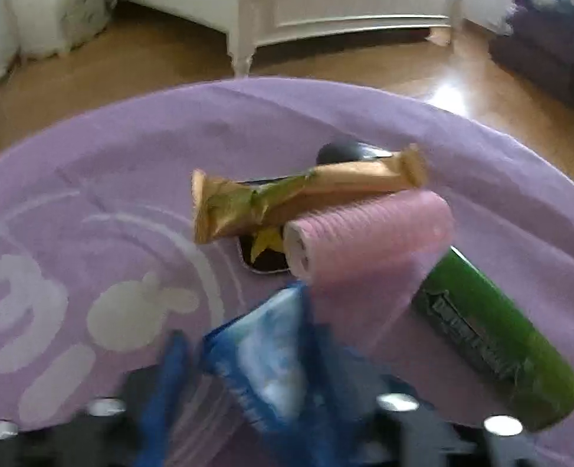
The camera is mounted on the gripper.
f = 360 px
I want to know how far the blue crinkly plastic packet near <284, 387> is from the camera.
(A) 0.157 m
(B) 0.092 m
B
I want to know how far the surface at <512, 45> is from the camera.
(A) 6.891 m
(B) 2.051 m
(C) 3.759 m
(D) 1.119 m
B
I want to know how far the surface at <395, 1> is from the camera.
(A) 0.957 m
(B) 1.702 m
B
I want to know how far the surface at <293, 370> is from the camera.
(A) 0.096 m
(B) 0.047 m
A
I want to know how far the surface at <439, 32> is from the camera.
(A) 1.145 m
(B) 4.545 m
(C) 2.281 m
C
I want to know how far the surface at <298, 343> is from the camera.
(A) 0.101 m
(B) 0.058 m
A
